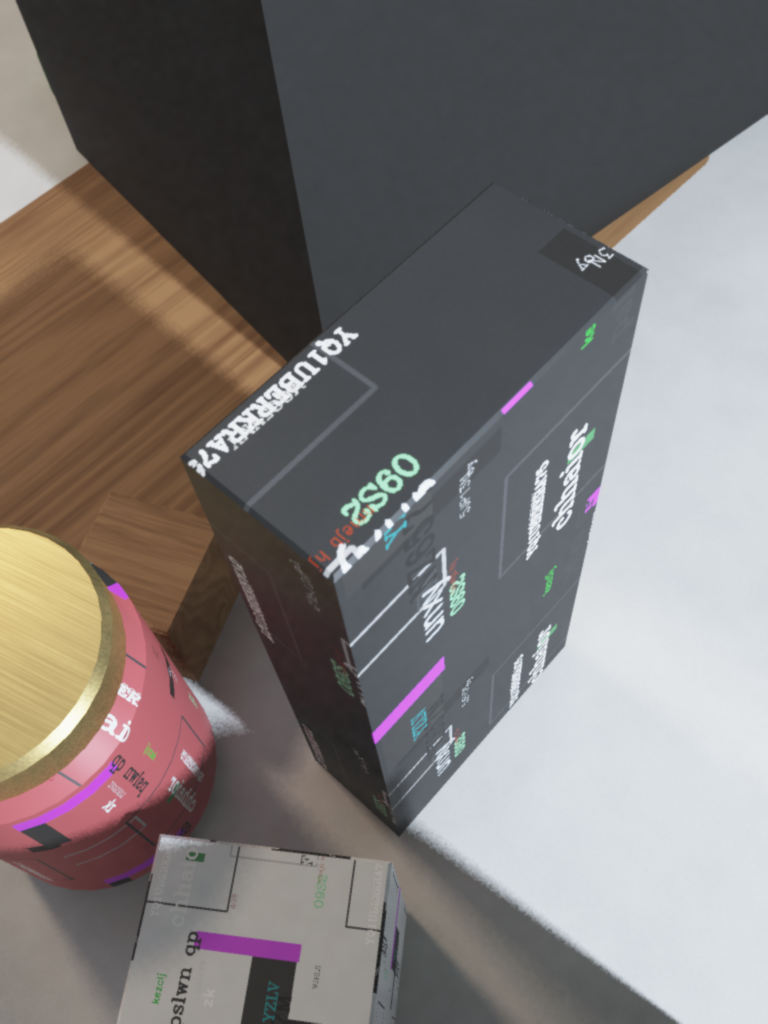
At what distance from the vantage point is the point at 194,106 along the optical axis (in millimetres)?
322

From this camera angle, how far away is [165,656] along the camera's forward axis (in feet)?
0.922

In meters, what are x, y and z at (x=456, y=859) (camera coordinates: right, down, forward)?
(0.022, 0.105, 0.309)

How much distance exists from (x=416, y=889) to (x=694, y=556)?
14.6cm

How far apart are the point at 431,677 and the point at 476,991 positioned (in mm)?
115

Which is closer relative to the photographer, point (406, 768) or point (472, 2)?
point (406, 768)

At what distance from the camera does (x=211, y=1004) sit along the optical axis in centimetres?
22.7

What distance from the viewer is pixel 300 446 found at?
6.68 inches

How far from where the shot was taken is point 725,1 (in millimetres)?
374

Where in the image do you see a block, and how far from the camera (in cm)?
(166, 574), 31.7 cm

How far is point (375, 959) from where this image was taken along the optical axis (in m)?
0.229

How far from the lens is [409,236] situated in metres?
0.346

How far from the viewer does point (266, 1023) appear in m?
0.224

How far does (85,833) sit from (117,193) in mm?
306

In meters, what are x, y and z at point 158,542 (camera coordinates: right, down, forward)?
(-0.071, 0.010, 0.323)

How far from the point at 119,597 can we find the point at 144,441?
14.4 centimetres

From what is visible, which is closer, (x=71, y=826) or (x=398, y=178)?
(x=71, y=826)

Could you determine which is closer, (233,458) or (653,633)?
(233,458)
